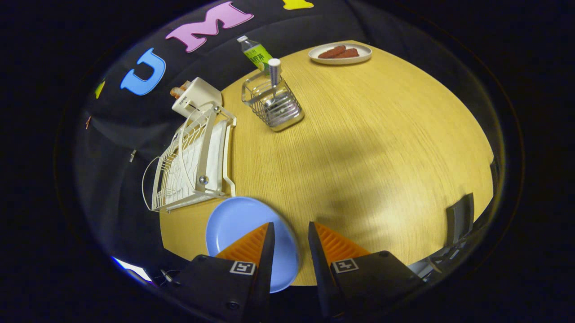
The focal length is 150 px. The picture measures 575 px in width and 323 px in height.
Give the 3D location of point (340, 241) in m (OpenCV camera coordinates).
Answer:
(0.039, 0.068, 0.099)

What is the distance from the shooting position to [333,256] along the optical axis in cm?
7.9

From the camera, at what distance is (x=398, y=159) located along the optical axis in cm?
15.0

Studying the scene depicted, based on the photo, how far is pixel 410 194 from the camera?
12.8 cm

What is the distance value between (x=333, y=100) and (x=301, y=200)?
0.205 metres

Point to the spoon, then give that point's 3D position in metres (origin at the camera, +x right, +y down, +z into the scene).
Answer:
(274, 72), at (-0.019, -0.121, 0.129)

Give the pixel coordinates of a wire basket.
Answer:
(274, 105)

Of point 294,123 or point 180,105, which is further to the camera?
point 180,105

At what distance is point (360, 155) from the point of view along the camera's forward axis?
6.93 inches

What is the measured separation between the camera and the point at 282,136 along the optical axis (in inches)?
9.94

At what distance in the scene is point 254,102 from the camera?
0.181 meters

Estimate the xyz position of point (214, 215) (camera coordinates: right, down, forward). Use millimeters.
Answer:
(-135, 96, 221)

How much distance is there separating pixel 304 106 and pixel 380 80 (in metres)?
0.180

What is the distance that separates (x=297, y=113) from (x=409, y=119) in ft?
0.605

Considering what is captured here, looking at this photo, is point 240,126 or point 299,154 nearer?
point 299,154

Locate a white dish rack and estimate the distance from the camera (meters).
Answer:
[193, 162], 0.368 meters

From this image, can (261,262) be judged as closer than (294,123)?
Yes

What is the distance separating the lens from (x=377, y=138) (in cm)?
17.3

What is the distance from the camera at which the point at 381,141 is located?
0.169m

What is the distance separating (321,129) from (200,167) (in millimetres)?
206

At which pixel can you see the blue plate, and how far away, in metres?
(238,224), 0.211 metres
